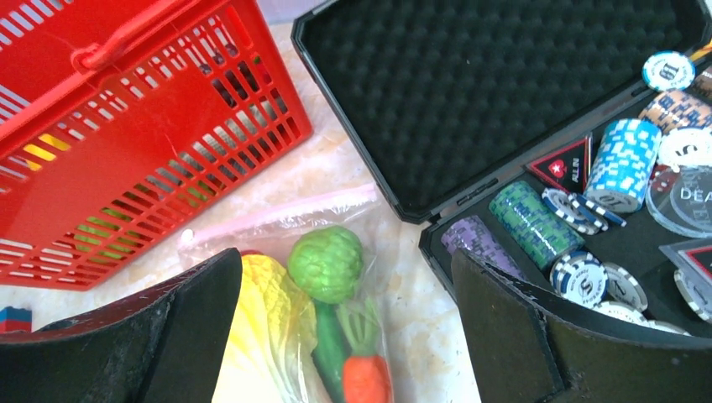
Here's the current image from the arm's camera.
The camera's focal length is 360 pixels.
true width of the green round fruit @ 325,262:
0.07 m.
depth at the pink zipper @ 362,195:
0.41 m.
the green round fruit @ 325,262 camera distance:
0.31 m.
